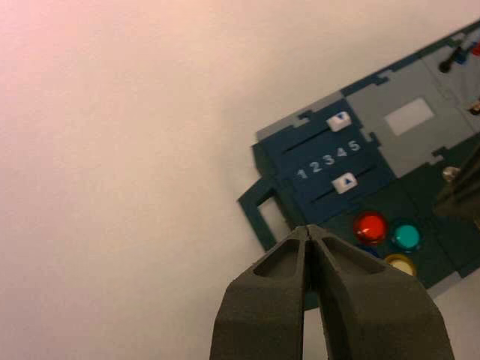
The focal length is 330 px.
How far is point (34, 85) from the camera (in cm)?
38.9
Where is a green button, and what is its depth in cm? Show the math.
Location: (406, 237)
Endpoints: (395, 231), (419, 243)
Apparent size = √((419 - 395)² + (243 - 231)²) = 27 px
Actual size ≈ 2.5 cm
Distance = focal length × actual size / apparent size = 330 × 2.5 / 27 = 30.6 cm
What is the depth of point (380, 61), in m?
0.41
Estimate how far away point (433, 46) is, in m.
0.36
